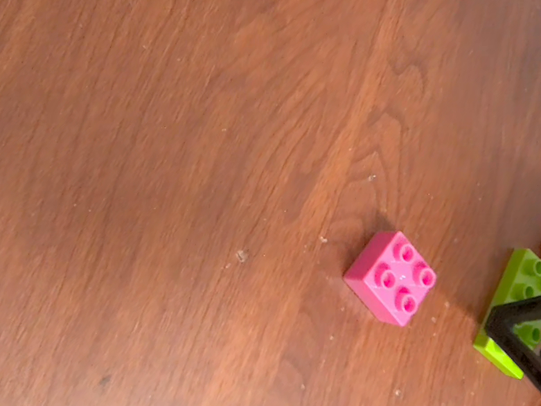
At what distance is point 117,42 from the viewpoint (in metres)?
0.205

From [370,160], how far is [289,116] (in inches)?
2.05

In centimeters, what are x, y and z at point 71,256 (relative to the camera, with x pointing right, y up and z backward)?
(-8.4, -2.1, -19.2)

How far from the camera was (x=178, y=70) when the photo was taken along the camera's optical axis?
216 millimetres

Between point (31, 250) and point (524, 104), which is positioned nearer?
point (31, 250)

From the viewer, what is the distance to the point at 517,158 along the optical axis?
0.981 feet

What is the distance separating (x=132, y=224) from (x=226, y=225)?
0.043m

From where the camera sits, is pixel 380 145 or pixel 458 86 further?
pixel 458 86

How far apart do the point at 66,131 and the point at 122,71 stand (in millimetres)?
36

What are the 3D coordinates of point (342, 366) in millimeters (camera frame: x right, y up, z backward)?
(36, -78, -240)

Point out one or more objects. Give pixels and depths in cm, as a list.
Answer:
- pink brick [390, 278]: 23.0 cm

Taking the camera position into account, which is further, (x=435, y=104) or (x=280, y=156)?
(x=435, y=104)

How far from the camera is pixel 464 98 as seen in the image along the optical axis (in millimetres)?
285

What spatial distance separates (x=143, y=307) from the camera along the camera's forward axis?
0.203 meters

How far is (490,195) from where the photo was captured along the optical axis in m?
0.287

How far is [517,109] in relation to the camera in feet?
0.992

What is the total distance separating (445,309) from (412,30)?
150mm

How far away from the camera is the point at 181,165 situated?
213 millimetres
